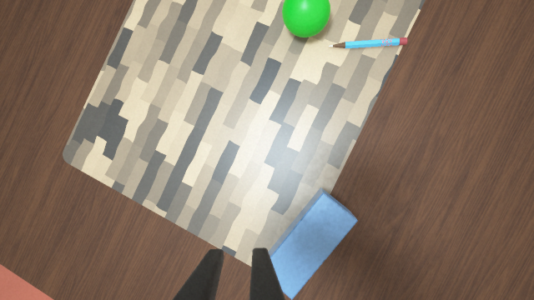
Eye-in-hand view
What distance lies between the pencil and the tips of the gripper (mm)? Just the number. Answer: 316
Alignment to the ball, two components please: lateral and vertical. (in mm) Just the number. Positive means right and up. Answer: +60, +168
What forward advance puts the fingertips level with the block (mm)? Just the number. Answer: 159
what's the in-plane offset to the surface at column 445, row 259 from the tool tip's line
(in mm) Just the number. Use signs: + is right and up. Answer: +223, -107
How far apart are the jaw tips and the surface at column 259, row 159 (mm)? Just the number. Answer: 248
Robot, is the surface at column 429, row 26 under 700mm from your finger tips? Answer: Yes.
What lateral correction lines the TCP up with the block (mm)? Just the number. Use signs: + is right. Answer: +59
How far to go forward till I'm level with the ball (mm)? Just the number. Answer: 216
